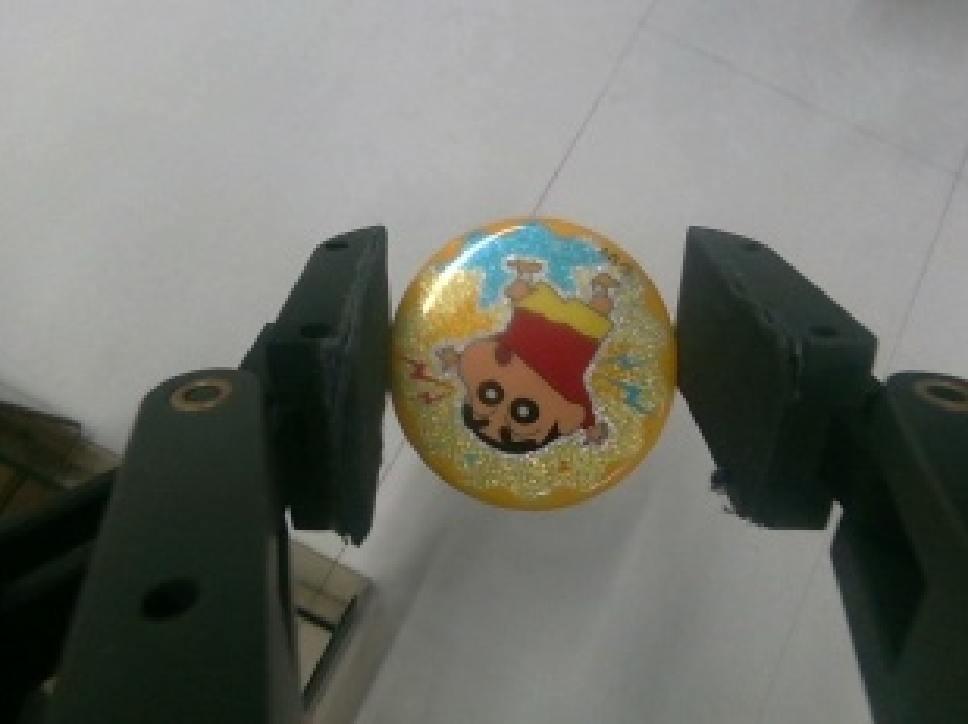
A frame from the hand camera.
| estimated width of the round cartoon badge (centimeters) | 3.9 |
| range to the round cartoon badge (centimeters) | 9.2 |
